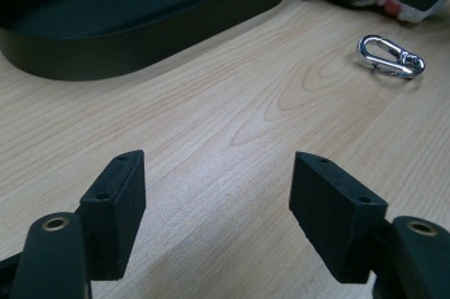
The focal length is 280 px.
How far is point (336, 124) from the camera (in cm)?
17.4
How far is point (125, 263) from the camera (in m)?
0.077
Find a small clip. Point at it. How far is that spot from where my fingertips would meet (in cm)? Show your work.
Where the fingertips would meet: at (216, 172), depth ≈ 11.2 cm
Small clip: at (406, 68), depth ≈ 19.9 cm
Ahead = object depth - fingertip depth = 19.9 - 11.2 = 8.7 cm
Right of the fingertips ≈ 14.4 cm
Down from the fingertips ≈ -6.9 cm
Total distance = √(ahead² + right² + down²) = √(8.7² + 14.4² + (-6.9)²) = 18.2 cm
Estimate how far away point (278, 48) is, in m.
0.227
